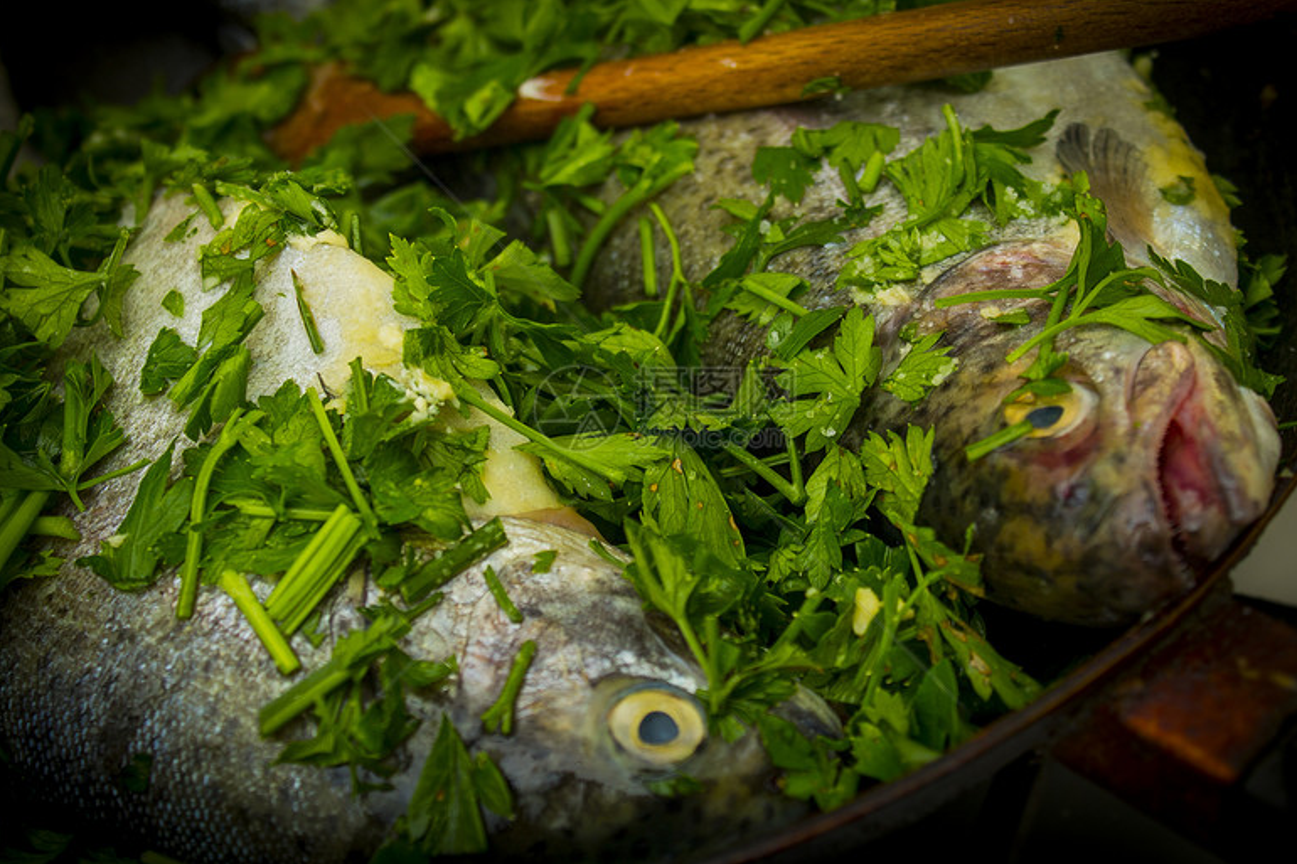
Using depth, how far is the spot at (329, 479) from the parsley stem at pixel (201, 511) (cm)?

about 2.2cm

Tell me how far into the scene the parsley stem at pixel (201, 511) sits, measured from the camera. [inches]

about 7.6in

